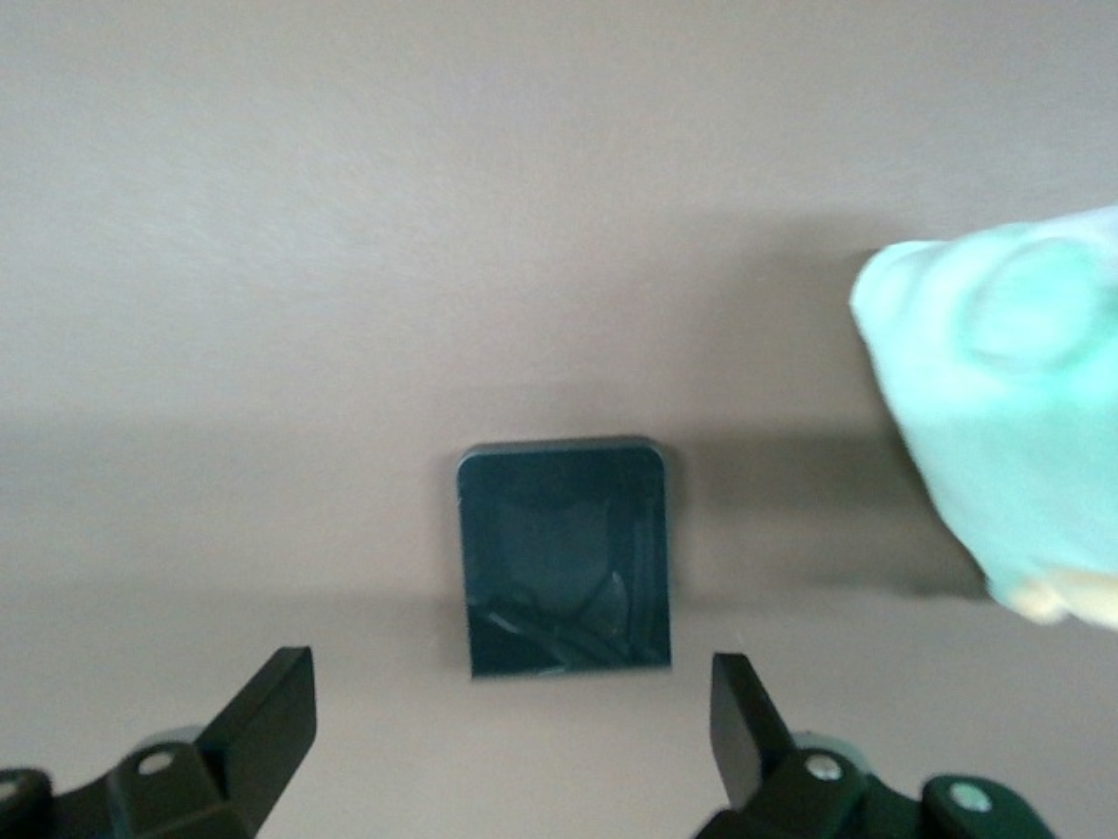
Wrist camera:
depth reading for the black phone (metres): 0.240
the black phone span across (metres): 0.073
